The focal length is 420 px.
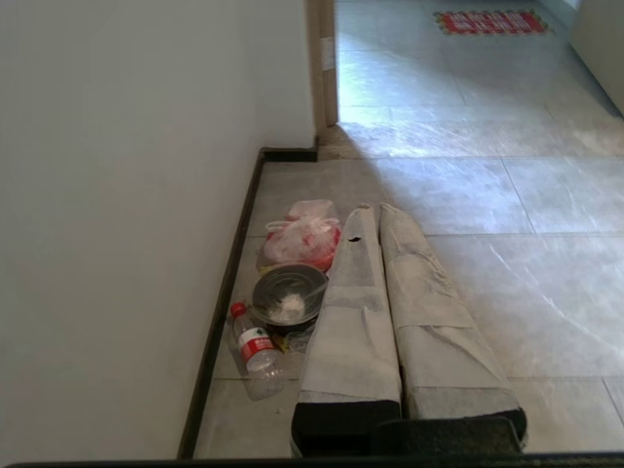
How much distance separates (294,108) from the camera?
1.304m

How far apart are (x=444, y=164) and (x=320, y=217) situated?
1.723 feet

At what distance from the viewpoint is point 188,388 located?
76.2 centimetres

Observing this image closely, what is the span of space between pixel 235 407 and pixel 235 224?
0.458 meters

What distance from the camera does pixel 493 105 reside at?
5.242ft

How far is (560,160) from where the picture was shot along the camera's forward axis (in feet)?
4.262

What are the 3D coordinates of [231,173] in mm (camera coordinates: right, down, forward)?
(-195, -147, 1049)

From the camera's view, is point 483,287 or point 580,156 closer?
point 483,287

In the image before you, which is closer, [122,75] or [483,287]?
[122,75]

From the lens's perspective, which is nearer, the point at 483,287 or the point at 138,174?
the point at 138,174

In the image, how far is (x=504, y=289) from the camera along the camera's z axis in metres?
0.942

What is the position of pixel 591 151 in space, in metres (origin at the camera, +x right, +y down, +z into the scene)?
(0.917, -0.272, 1.322)

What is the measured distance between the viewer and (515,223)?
109.6cm

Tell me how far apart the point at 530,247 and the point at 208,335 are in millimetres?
799

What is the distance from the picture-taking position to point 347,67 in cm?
196.1

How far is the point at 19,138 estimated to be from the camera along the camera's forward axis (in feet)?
1.271

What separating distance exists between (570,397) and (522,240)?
0.423 metres
